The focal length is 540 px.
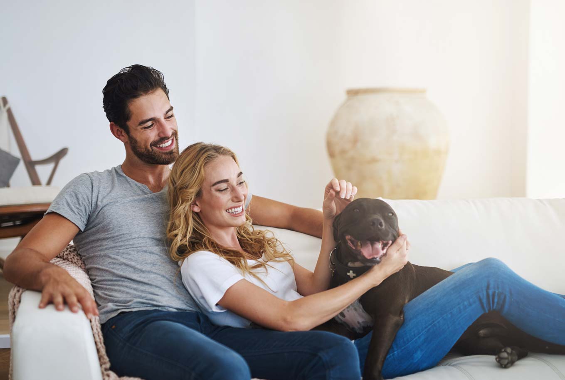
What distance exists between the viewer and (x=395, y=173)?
420 centimetres

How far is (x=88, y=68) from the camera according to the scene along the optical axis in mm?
4469

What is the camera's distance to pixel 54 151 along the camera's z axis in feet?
14.8

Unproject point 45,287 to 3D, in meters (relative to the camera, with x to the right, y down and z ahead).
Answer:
(-0.58, 0.24, 1.34)

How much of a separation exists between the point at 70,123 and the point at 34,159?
0.42 m

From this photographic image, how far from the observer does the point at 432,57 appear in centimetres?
508

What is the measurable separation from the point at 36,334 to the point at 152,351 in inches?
10.6

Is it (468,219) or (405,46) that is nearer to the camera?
(468,219)

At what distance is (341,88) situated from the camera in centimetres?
498

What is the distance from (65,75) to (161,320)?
3.59 metres

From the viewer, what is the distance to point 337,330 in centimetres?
161

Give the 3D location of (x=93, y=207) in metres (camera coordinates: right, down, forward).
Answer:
(-0.58, 0.05, 1.66)

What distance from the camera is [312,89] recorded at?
4.93 m

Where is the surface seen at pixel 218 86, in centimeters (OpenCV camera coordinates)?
(-55, -90, 471)

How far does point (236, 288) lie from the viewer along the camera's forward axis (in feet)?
4.65

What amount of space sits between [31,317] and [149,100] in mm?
807

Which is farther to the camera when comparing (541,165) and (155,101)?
(541,165)

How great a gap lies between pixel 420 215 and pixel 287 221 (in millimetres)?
493

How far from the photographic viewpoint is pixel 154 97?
182cm

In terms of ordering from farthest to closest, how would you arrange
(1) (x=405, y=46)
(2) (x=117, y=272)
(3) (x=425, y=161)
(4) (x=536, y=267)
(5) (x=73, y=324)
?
(1) (x=405, y=46), (3) (x=425, y=161), (4) (x=536, y=267), (2) (x=117, y=272), (5) (x=73, y=324)

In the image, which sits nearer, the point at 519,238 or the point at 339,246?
the point at 339,246

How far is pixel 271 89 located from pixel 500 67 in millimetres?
2182

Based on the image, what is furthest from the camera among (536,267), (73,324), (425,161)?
(425,161)
